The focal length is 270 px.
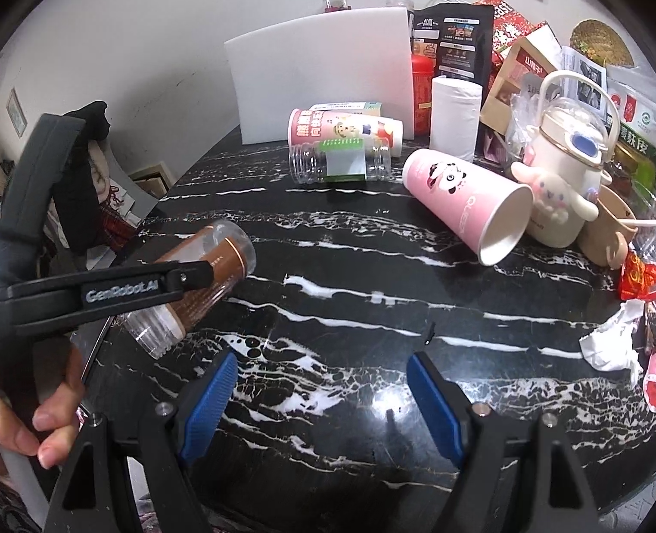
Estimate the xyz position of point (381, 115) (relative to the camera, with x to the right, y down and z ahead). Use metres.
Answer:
(0.095, -0.265, 0.402)

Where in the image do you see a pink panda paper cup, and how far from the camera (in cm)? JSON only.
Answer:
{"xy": [465, 208], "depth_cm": 20.7}

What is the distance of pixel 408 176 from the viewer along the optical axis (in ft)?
0.915

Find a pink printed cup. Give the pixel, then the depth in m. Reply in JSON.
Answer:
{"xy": [345, 129], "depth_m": 0.342}

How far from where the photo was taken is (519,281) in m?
0.216

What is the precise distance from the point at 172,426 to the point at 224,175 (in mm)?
453

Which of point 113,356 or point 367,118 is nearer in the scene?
point 113,356

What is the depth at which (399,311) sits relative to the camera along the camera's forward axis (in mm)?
219

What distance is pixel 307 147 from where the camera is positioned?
323 mm

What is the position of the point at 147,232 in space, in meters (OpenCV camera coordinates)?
(-0.300, -0.061, 0.367)

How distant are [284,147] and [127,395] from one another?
469 millimetres

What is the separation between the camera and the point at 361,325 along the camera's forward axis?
0.215 metres

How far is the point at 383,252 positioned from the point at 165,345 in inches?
8.35

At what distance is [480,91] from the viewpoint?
0.862ft

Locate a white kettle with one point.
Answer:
(569, 157)

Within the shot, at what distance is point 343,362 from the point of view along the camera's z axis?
197mm

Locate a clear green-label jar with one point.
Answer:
[340,163]

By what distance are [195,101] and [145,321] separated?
0.820 m

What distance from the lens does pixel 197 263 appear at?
0.162 meters

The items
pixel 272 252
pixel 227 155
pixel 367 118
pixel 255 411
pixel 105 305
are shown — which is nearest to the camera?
pixel 105 305

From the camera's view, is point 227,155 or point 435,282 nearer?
point 435,282
